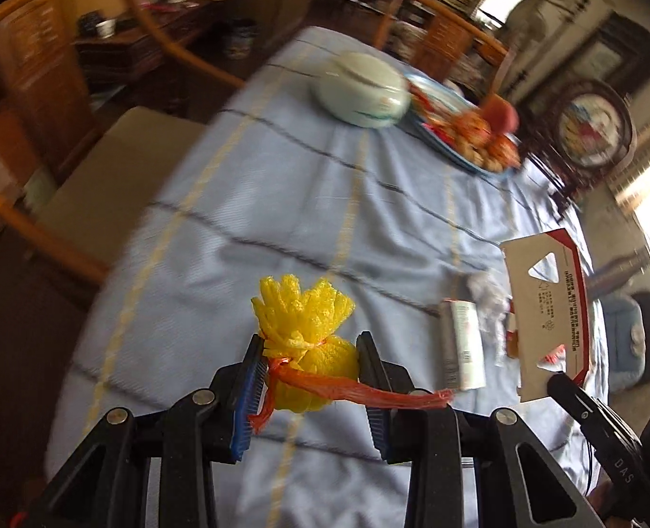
> Compute the depth of the point at column 322, row 108 in camera coordinates. Roughly is fine. Don't use digits.
Fifteen inches.
> Compute the depth of the point at column 361, row 463 in camera coordinates. Roughly is fine. Don't use digits.
Eight inches.
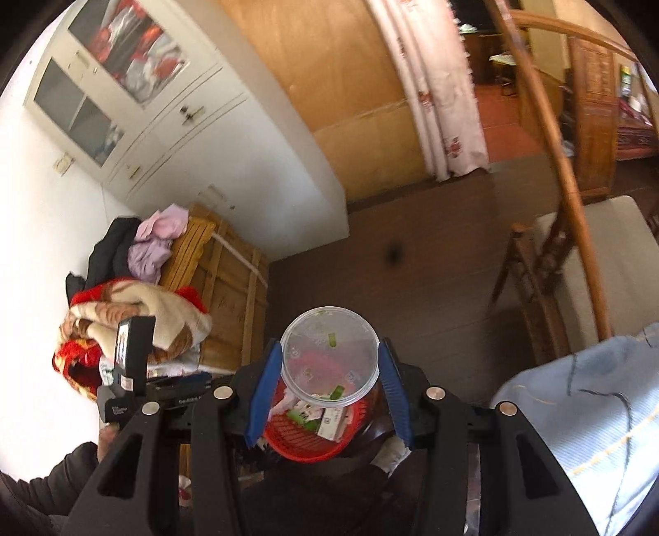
> Compute the depth of the point at column 284, row 415 in camera coordinates. Roughly is fine. Don't use digits.
Nineteen inches.
> Compute the depth of the point at column 522, row 370 in camera coordinates. Roughly is fine. Don't use digits.
Twenty-eight inches.
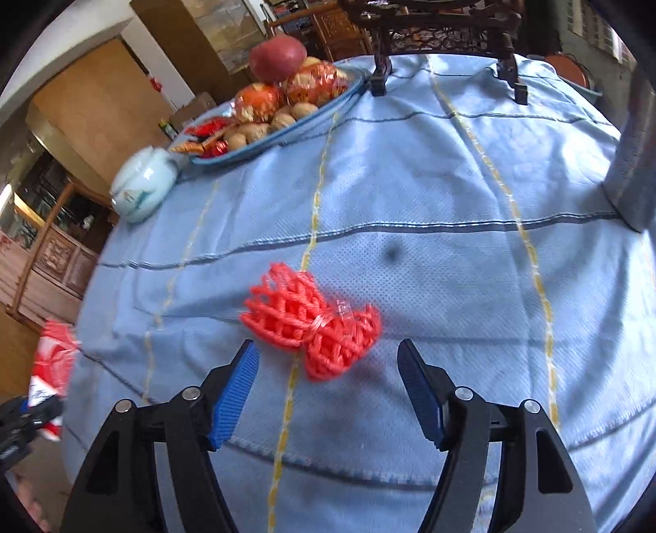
> Compute the depth of the point at column 130, row 210 in camera coordinates. Roughly is fine. Don't use digits.
Twelve inches.
> Compute the depth of the point at column 489, row 301 in camera coordinates. Roughly is fine. Don't use digits.
Five inches.
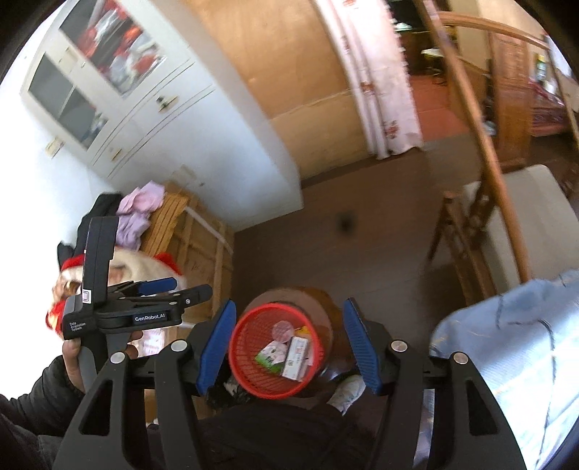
> Compute the depth of the point at column 256, row 285 in camera coordinates. Roughly is fine. Don't use digits.
Forty-nine inches.
> Compute the depth of the point at column 277, row 171 in camera coordinates. Roughly is fine. Don't use digits.
Forty-three inches.
